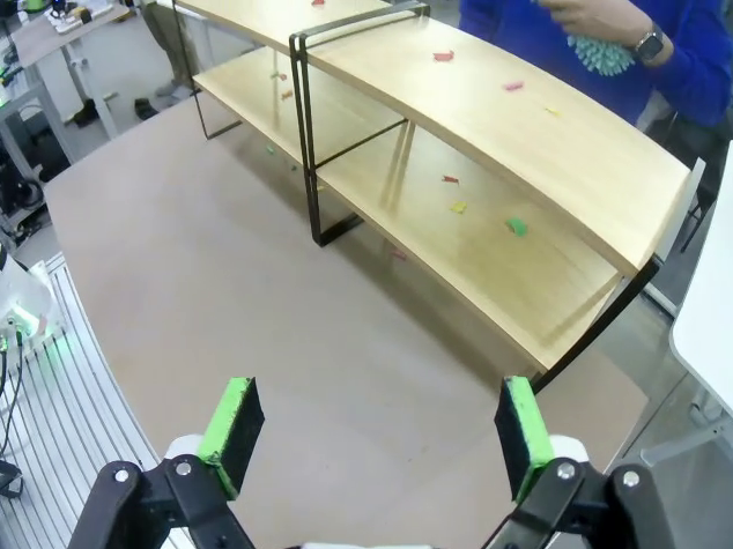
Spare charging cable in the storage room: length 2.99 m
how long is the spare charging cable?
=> The spare charging cable is 2.99 m long.
please estimate depth for the point at column 701, row 449
No need to be exact.
=> 1.22 meters
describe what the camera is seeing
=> A two-tier light wood shelf unit with a black metal frame has small colourful scraps scattered on it, with a person in blue behind it and the gripper's two green-edged jaws in front.
Work out which of the point at column 338, row 89 and the point at column 666, row 243 is closer to the camera.
=> the point at column 666, row 243
Given 0.43 meters, is the point at column 90, row 272 nearer the camera than that?
=> no
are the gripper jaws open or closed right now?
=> The gripper jaws are open.
Looking at this photo, is the point at column 658, row 535 or the shelves located at column 515, row 126 farther from where the picture was taken?
=> the shelves located at column 515, row 126
